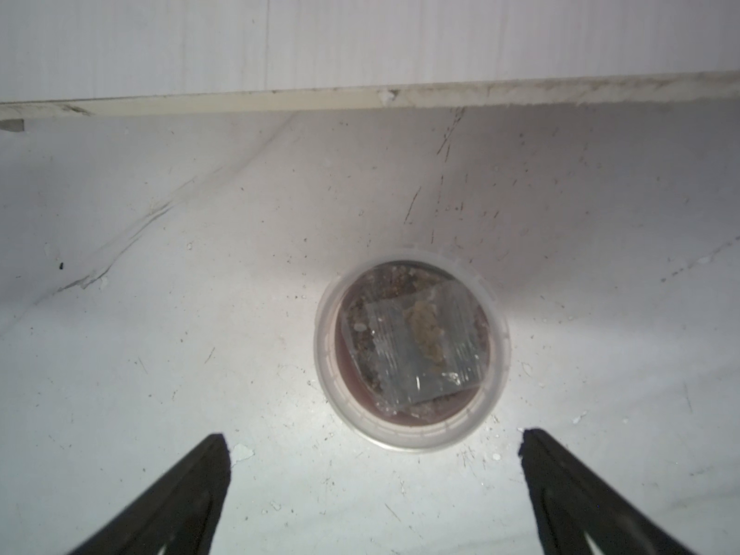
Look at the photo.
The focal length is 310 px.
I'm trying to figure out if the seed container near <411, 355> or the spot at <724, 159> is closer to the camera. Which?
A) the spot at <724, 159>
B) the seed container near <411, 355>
B) the seed container near <411, 355>
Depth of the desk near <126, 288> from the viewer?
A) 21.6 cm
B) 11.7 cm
A) 21.6 cm
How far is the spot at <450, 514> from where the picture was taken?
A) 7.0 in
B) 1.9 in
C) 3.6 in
A) 7.0 in
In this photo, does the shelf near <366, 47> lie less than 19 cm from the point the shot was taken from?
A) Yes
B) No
A) Yes
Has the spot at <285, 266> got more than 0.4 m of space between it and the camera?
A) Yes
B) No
B) No
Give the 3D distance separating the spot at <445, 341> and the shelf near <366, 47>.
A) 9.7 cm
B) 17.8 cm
A) 9.7 cm
